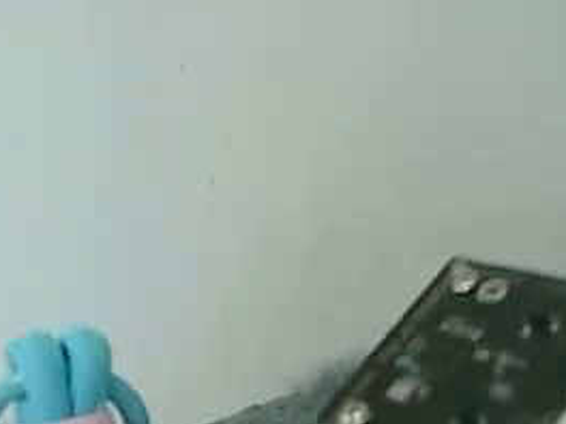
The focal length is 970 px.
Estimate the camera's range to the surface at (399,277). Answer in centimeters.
46.7 centimeters or so.
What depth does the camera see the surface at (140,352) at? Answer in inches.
The depth is 18.1 inches.
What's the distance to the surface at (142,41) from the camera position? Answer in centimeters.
38.3 centimeters, roughly.
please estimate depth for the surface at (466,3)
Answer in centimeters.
Close to 40.3 centimeters.
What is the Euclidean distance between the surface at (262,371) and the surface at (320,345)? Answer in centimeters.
Close to 3.1 centimeters.
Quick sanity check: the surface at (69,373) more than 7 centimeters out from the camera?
Yes
